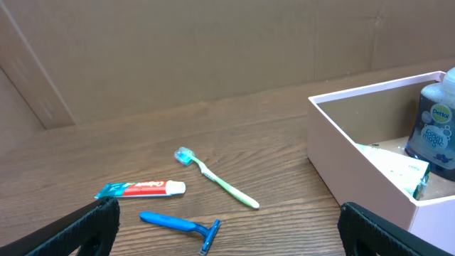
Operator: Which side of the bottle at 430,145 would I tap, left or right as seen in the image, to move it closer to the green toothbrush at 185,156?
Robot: Right
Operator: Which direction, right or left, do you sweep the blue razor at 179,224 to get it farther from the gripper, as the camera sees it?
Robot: Left
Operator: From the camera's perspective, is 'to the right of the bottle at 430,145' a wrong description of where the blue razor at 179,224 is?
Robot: Yes
